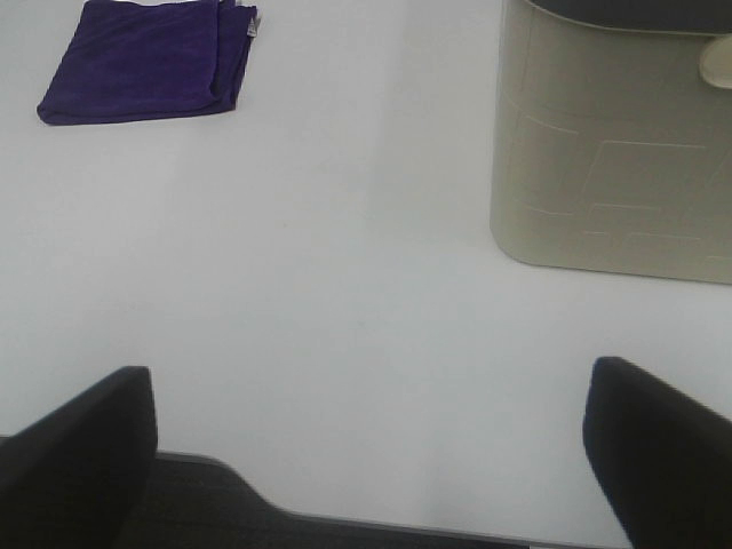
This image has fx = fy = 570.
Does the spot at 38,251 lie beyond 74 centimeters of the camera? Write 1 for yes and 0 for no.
0

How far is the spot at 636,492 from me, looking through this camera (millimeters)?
approx. 103 millimeters

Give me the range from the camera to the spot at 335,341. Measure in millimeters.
approx. 370 millimeters

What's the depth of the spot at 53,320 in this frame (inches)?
approx. 15.4 inches

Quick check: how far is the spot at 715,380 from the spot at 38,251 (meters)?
approx. 0.463 meters

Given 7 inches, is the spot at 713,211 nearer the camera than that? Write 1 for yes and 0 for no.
0

